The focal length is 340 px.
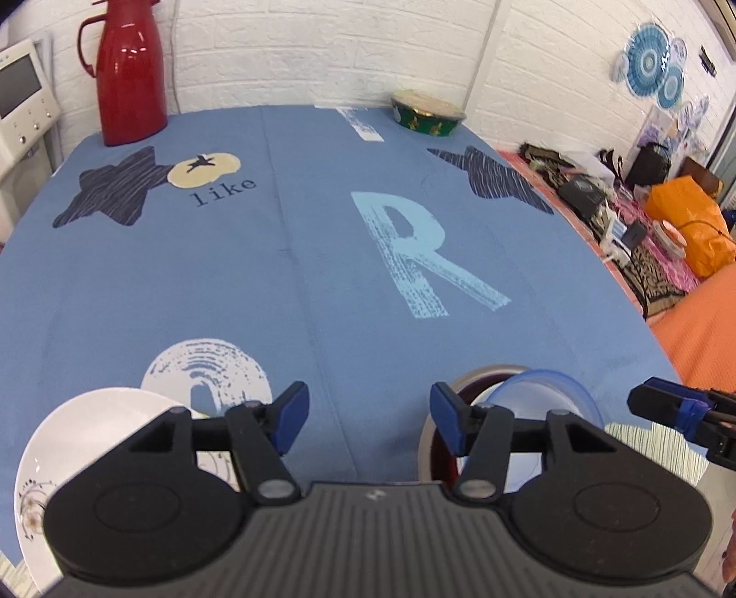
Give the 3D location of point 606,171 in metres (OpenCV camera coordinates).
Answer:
(0.707, -0.421, 0.845)

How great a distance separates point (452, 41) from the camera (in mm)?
594

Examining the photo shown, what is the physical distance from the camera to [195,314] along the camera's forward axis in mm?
259

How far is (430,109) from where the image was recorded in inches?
23.60

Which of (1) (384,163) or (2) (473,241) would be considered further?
(1) (384,163)

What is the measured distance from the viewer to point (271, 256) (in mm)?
319

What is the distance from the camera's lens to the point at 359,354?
26.9cm

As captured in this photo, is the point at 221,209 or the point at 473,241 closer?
the point at 221,209

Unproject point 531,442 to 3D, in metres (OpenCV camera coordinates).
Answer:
(0.045, 0.041, 0.090)

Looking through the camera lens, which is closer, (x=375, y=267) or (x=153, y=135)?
(x=375, y=267)

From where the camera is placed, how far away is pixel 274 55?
1.728ft

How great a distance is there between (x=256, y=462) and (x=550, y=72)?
1053 mm

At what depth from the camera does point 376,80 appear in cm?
63.7

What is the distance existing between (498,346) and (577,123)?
3.259ft

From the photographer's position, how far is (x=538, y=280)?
1.252 feet

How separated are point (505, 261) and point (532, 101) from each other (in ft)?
2.301

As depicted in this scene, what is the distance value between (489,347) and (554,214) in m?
0.348
